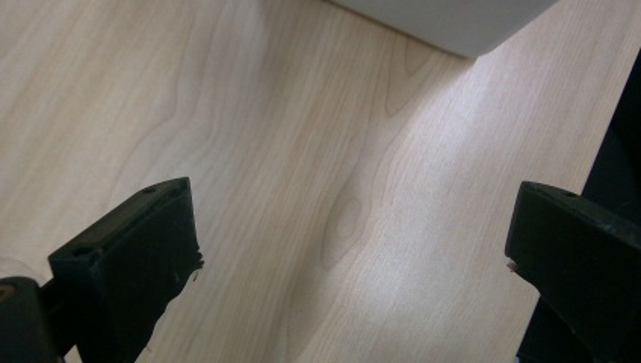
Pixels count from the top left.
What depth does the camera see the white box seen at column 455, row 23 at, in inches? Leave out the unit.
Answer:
6.8
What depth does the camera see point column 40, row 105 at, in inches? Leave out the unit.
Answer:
7.6
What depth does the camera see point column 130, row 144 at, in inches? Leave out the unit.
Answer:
7.6
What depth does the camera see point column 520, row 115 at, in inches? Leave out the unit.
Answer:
7.9
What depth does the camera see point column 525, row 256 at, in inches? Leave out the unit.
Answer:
3.4
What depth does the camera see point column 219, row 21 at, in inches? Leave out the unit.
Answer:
7.8
